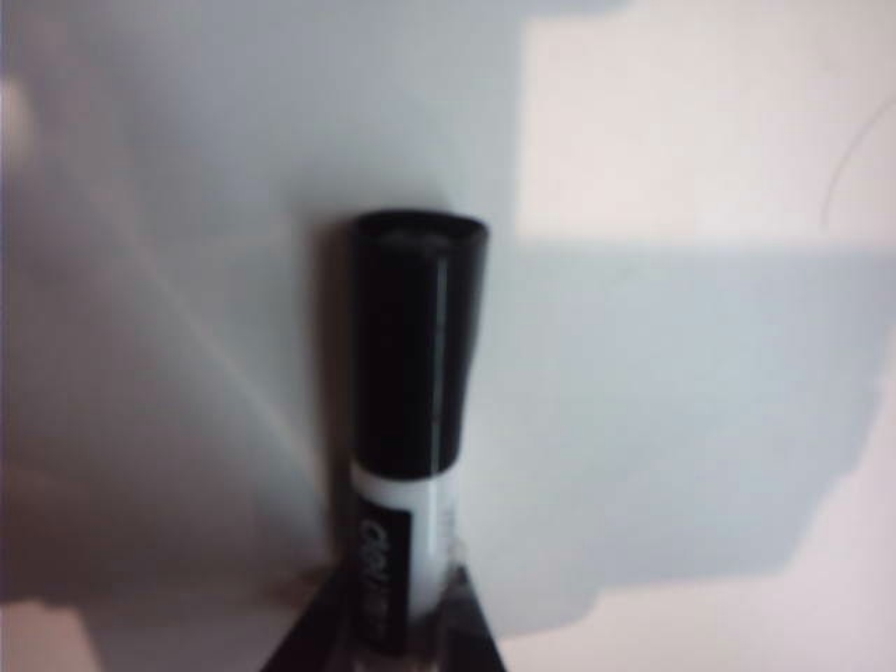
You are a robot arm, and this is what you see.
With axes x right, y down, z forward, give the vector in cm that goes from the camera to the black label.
(-1.0, 2.5, 8.4)

